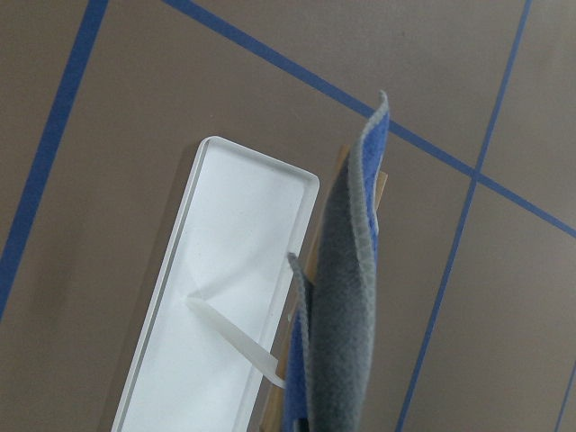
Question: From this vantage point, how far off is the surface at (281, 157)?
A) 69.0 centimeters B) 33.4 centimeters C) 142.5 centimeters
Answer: B

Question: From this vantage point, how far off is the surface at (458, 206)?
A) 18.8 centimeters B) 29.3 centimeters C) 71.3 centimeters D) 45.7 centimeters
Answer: D

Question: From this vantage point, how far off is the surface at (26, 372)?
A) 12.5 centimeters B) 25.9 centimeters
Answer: B

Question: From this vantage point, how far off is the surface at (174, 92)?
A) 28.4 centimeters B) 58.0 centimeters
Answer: A

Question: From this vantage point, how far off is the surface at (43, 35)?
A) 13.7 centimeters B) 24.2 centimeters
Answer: B

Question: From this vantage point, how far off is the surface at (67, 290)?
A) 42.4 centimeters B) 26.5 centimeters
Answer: B

